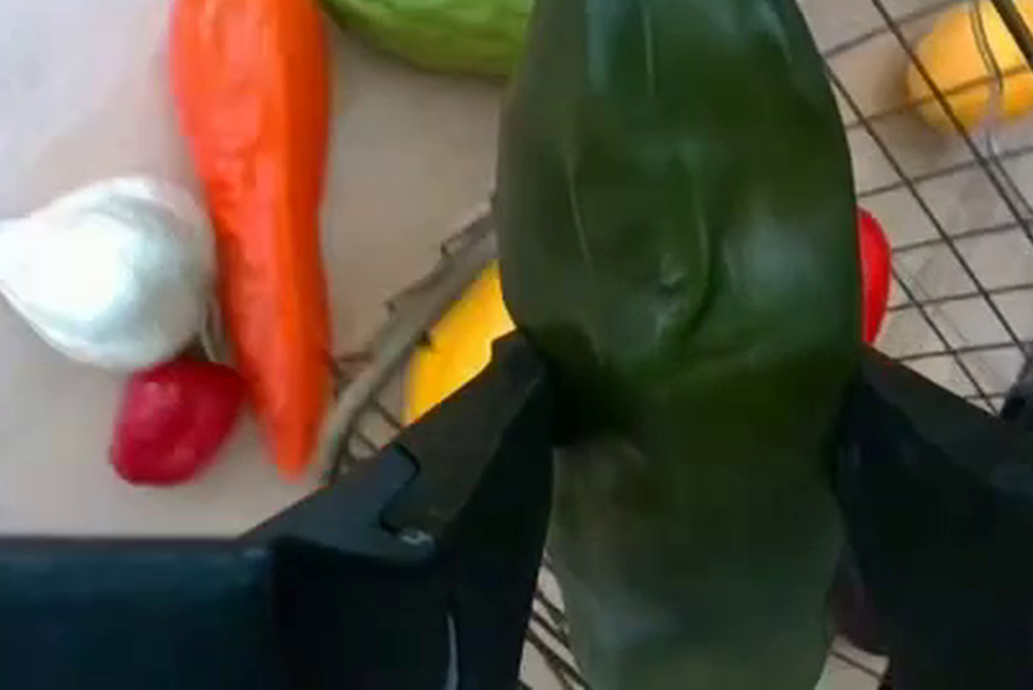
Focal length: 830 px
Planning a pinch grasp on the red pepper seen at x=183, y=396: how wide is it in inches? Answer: Approx. 1.0 inches.
